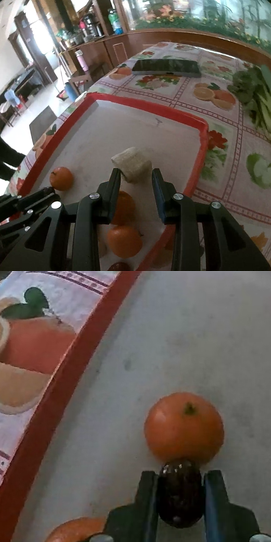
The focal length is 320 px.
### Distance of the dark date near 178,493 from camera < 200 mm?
yes

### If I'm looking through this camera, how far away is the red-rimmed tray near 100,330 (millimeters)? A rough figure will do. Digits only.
160

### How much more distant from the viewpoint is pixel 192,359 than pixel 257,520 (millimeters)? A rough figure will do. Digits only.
42

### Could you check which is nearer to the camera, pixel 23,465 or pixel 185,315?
pixel 23,465

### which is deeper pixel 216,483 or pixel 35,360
pixel 35,360

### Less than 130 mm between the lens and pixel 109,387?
no

